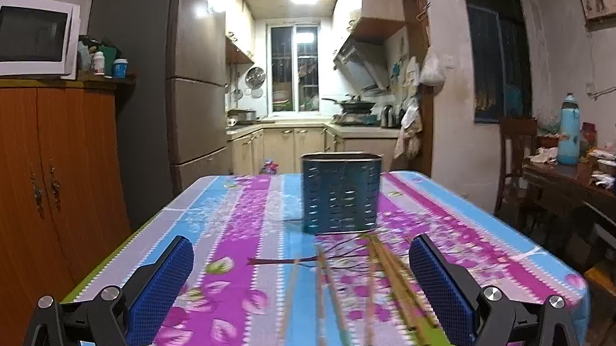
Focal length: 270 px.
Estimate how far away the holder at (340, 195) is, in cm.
49.4
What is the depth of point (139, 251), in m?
0.392
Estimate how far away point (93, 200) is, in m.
0.745
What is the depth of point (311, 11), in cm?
328.8
